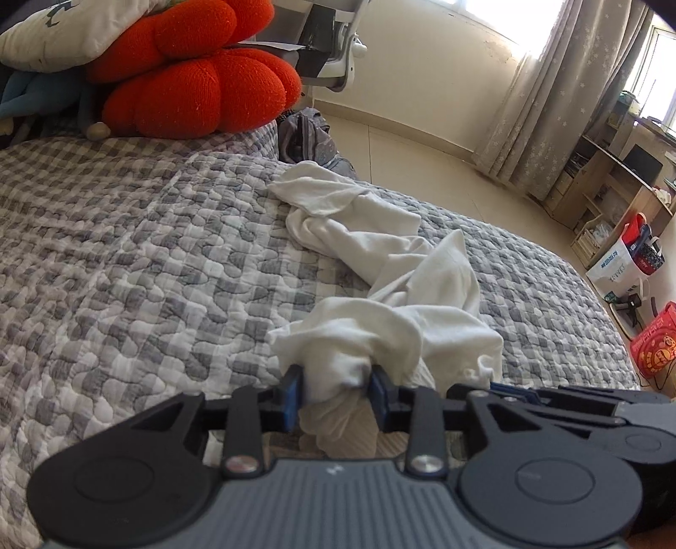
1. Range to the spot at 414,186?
1455 mm
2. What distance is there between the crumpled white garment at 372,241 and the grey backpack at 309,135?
531 mm
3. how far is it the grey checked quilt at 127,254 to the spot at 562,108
2443 mm
